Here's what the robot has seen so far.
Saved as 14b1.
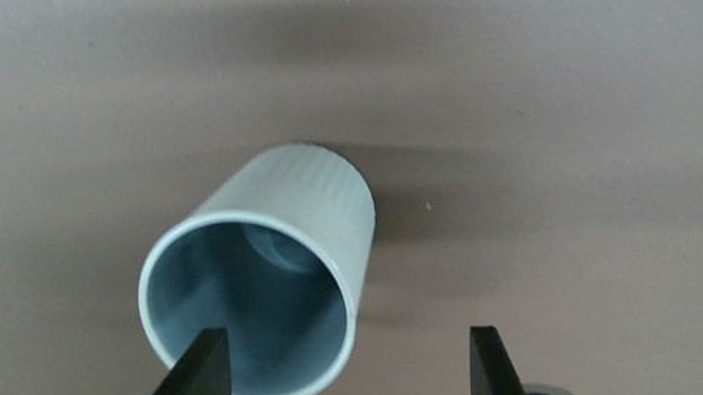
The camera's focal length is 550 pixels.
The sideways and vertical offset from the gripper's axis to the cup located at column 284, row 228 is 1.0 inches left and 1.0 inches up.
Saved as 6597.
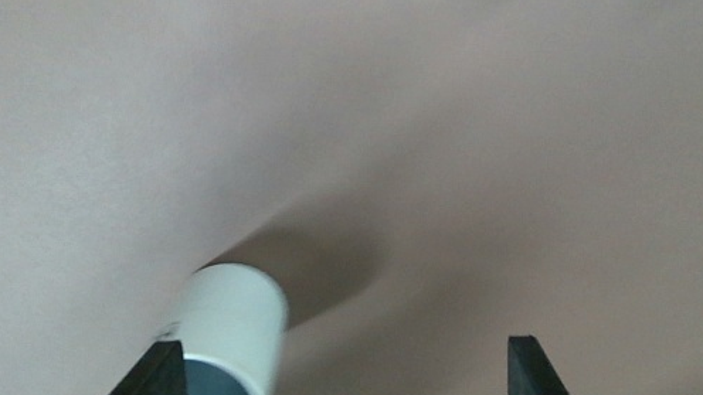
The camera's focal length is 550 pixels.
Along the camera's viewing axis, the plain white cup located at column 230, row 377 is 11.7 inches out.
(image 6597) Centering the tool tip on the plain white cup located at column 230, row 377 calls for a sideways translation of 2.9 inches left.
